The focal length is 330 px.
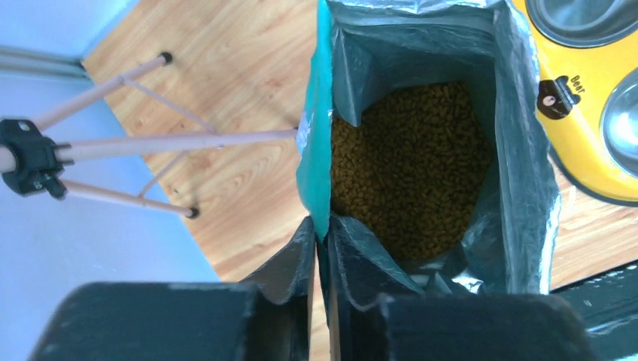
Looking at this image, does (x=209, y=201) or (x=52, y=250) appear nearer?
(x=52, y=250)

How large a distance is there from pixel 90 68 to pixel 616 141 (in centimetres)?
80.3

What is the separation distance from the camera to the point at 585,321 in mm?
447

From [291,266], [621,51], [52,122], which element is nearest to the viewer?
[291,266]

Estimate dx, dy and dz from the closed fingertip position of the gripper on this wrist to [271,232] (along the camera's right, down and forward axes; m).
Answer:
(-0.089, 0.066, 0.401)

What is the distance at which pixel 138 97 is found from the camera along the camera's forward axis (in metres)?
0.565

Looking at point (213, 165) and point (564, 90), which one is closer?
point (564, 90)

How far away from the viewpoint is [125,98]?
1.878 feet

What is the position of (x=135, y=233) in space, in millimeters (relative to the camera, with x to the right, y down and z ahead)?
(-317, 83, 538)

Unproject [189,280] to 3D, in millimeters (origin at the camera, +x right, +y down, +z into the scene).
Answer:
(-240, 172, 573)

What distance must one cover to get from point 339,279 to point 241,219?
1.656 feet

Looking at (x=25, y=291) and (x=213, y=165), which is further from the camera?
(x=213, y=165)

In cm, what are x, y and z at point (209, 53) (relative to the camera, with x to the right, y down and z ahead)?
(-18.3, -20.8, 51.3)

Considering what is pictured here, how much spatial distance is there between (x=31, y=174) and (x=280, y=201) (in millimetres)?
323

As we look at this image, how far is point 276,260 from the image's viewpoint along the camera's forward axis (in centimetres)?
9.3

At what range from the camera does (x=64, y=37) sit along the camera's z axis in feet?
1.772

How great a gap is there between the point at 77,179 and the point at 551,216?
0.610 meters

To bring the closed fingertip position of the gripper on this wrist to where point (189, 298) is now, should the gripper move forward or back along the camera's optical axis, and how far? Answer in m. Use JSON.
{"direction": "back", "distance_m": 0.116}

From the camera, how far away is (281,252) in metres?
0.100

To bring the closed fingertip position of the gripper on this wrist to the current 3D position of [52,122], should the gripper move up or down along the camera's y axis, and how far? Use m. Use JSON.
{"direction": "up", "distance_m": 0.074}

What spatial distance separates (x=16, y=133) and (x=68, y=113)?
0.221 ft

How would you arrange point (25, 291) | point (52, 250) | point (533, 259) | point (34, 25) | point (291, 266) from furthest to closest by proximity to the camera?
point (34, 25) > point (52, 250) > point (25, 291) > point (533, 259) > point (291, 266)

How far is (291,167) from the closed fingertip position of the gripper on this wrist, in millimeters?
372

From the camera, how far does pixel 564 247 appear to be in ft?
1.433

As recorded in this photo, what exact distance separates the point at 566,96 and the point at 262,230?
0.460 m

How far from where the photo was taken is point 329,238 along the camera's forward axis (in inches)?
4.49

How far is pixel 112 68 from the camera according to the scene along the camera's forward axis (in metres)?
0.568
